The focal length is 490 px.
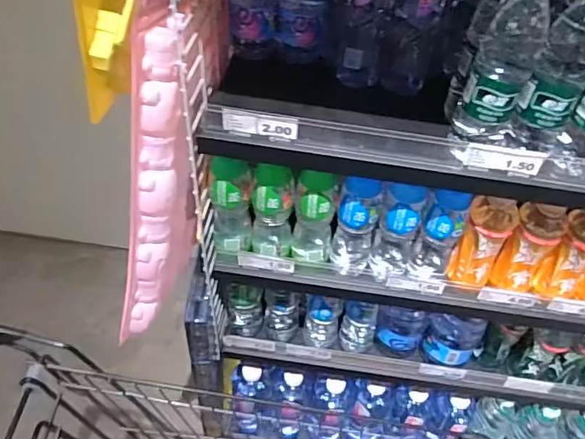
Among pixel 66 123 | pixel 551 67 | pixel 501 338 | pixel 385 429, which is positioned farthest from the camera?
pixel 66 123

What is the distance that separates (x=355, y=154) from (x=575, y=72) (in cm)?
26.5

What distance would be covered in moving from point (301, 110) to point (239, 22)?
16.5 cm

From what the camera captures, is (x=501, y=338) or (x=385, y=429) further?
(x=385, y=429)

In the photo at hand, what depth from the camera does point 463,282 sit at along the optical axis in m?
0.755

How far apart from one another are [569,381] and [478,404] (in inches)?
7.95

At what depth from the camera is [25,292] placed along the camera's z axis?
1.540m

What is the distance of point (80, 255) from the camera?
155.4cm

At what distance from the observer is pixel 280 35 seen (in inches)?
27.36

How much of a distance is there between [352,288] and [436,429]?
0.487 meters

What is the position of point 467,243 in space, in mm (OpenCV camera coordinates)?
(263, 36, 712)

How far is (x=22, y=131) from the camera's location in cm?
170.1

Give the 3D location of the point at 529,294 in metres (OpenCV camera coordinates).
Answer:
(0.373, 0.117, 0.745)

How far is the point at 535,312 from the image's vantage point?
77.5cm

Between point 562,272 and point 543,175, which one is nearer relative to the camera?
point 543,175

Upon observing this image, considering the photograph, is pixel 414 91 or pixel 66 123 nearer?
pixel 414 91

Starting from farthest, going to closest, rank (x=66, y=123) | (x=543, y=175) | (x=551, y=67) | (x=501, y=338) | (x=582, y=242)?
1. (x=66, y=123)
2. (x=501, y=338)
3. (x=582, y=242)
4. (x=543, y=175)
5. (x=551, y=67)

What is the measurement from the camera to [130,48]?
46.5cm

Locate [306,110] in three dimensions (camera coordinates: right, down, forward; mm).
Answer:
(20, -146, 640)

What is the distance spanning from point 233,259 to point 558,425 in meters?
0.801

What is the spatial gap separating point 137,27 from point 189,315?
46.9 cm

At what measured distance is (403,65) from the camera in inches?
25.89

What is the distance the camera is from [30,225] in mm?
1821
